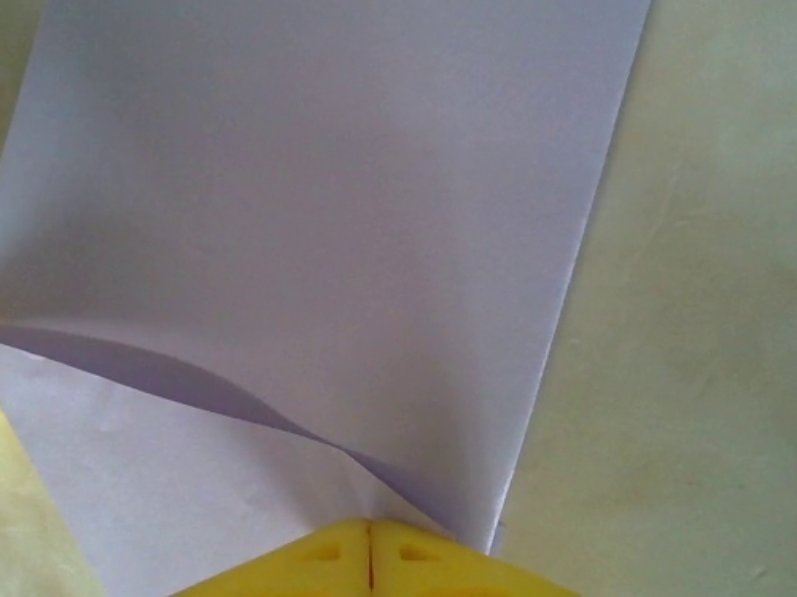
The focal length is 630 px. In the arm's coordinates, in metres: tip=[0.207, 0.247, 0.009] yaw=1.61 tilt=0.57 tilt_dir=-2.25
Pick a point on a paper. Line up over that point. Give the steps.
Paper: at (303, 163)
Spot straight below the gripper: (373, 548)
Gap right in the picture ~ -0.011 m
Gap up in the picture ~ 0.058 m
Picture right, in the arm's axes = (cos(yaw), sin(yaw)) = (cos(1.61), sin(1.61)) = (-0.039, 0.999)
Picture up, in the arm's axes = (-sin(yaw), cos(yaw)) = (-0.999, -0.039)
Move = gap right * picture right + gap up * picture up = -0.011 * (-0.039, 0.999) + 0.058 * (-0.999, -0.039) = (-0.058, -0.013) m
New position = tip + move = (0.207, 0.247) + (-0.058, -0.013) = (0.149, 0.234) m
Length of the move = sqrt((-0.058)**2 + (-0.013)**2) = 0.059 m
Lined up to begin with (within 0.02 m)? 0.059 >= 0.02, so no
